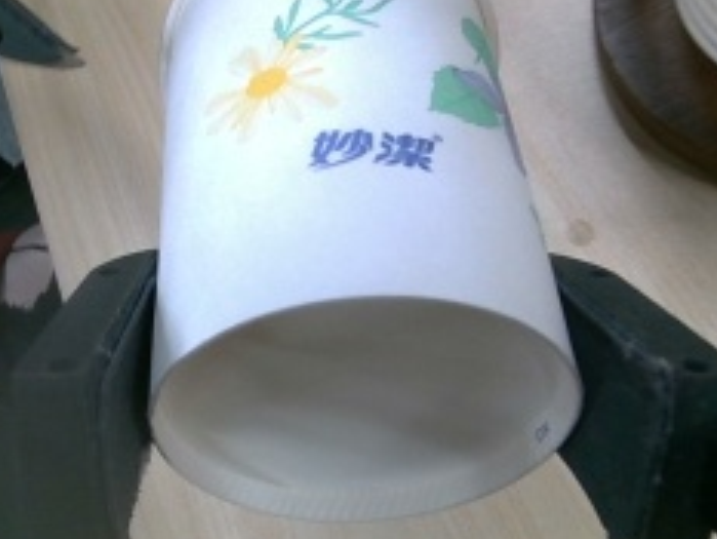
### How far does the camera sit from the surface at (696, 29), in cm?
15.4

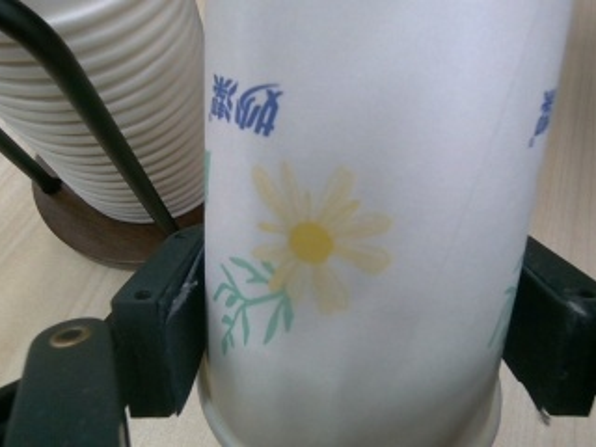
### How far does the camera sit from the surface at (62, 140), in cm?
12.4

